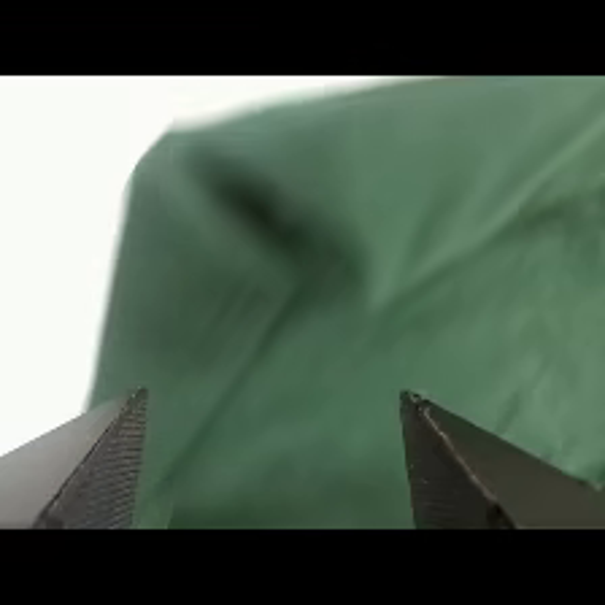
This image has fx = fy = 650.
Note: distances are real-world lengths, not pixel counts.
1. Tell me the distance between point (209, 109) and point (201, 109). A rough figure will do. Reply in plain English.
About 3 mm, straight-line.
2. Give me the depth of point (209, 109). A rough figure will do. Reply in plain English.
It's about 261 mm away.
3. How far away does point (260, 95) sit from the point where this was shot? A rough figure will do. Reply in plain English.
About 268 mm from the camera.
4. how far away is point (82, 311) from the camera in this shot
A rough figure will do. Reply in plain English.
268 mm or so.
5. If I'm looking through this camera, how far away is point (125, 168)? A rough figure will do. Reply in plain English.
Roughly 254 mm.
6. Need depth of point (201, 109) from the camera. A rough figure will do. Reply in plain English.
Point (201, 109) sits about 259 mm away.
